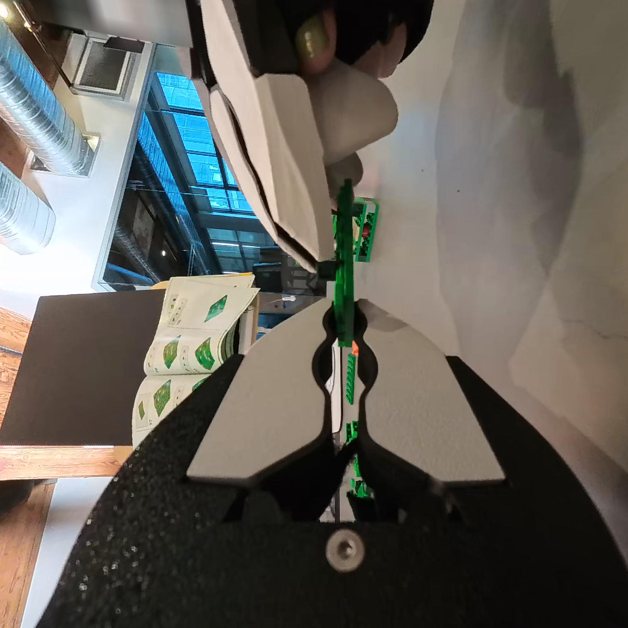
Order the spot at pixel (524, 118) and the spot at pixel (581, 311) by distance to the camera: which is closest? Reply in plain English.
The spot at pixel (581, 311) is closest.

Depth to the spot at pixel (70, 179), please. Reply in plain English.
About 314.1 centimeters from the camera.

Tell me the distance from the camera to the spot at pixel (512, 208). Reply in plain English.
Depth: 12.6 centimeters.

How much distance separates the camera from the spot at pixel (267, 594)? Reply in plain English.
It's about 4.4 centimeters away.

is the spot at pixel (441, 262) closer than 8 centimeters to the camera
no

